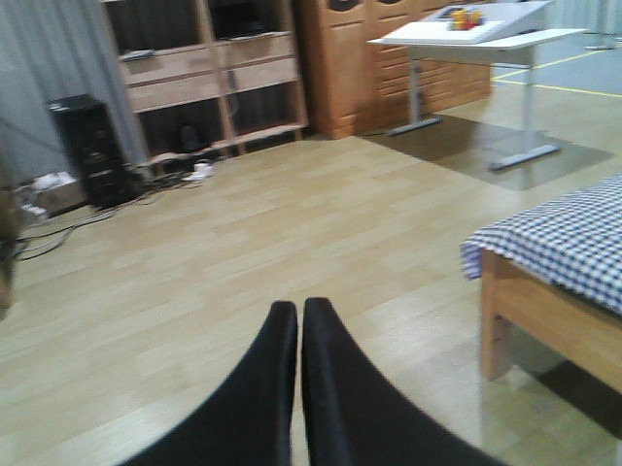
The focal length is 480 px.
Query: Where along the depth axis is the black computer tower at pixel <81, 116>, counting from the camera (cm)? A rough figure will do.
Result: 263 cm
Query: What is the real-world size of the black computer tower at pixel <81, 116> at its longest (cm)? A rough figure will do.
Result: 69 cm
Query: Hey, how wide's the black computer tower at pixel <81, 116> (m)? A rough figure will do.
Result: 0.27 m
